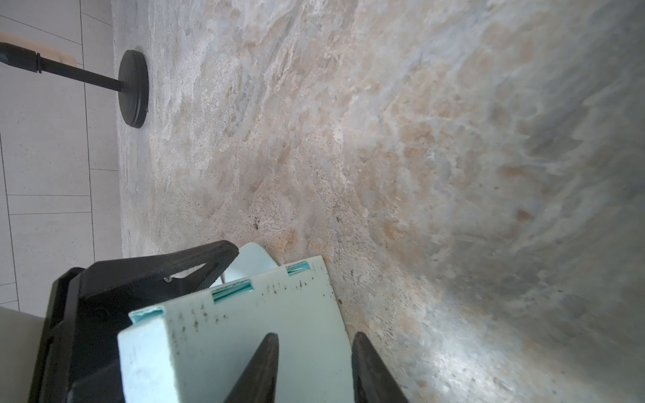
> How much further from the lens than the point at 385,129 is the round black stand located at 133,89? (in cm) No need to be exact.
The additional distance from the camera to the round black stand located at 133,89, beyond the point at 385,129, is 24 cm.
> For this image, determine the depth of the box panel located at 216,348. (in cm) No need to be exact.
The box panel located at 216,348 appears at a camera distance of 9 cm.
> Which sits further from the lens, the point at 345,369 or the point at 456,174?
Between the point at 345,369 and the point at 456,174, the one that lies farther from the camera is the point at 345,369.
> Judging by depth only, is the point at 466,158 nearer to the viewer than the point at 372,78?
yes
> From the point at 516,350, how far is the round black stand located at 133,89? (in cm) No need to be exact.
The distance separating the point at 516,350 and the round black stand located at 133,89 is roughly 53 cm.
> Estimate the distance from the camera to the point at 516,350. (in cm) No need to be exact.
Along the camera's viewing axis, the point at 516,350 is 10 cm out.
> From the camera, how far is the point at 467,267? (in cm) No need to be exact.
From the viewpoint of this photo, the point at 467,267 is 11 cm away.
